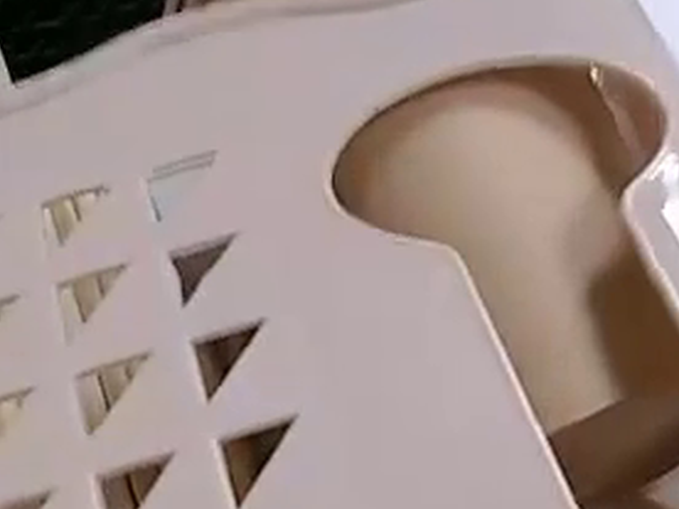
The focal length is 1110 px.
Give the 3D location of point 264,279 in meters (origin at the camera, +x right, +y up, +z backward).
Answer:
(-0.011, -0.004, -0.164)

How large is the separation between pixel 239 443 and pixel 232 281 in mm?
25

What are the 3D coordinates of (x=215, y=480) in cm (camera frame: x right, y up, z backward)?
(-1.7, -3.0, -14.7)

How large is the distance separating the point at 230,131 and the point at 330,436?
0.06 meters

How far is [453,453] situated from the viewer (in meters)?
0.14

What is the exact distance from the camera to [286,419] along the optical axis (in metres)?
0.15

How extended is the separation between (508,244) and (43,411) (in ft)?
0.24

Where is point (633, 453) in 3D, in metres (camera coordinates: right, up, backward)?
(0.040, -0.027, -0.148)

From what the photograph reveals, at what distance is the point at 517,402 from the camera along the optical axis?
14.6 centimetres

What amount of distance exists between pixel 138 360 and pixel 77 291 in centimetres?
1.7

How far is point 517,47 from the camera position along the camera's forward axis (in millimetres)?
179

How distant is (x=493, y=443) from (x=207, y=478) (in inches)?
1.52

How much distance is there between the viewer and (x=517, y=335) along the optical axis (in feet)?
0.51

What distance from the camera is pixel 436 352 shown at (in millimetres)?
152

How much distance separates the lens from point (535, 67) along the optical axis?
0.589ft

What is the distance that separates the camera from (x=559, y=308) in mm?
160

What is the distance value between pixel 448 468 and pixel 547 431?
0.01m

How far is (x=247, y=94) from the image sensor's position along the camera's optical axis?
185 millimetres
